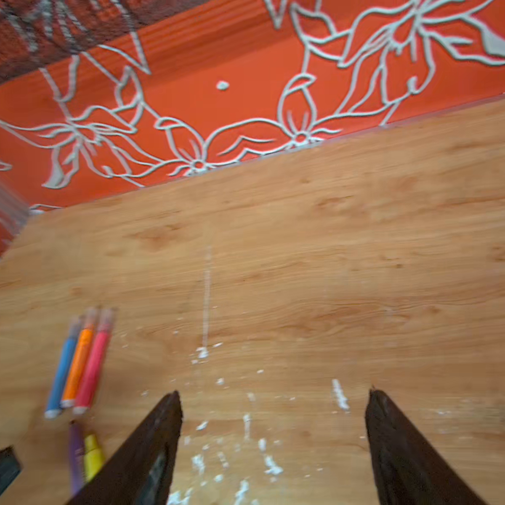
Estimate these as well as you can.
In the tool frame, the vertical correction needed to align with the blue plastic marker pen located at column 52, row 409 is 0.254 m down.
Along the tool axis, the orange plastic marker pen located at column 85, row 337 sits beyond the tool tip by 0.258 m.
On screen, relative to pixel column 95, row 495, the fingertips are higher.
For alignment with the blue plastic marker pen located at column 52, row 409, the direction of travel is left.
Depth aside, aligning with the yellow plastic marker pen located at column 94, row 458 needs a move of 0.198 m left and 0.255 m down.
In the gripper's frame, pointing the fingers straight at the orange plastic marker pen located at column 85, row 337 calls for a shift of 0.276 m left and 0.217 m down.
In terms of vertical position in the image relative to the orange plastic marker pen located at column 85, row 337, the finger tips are further down.
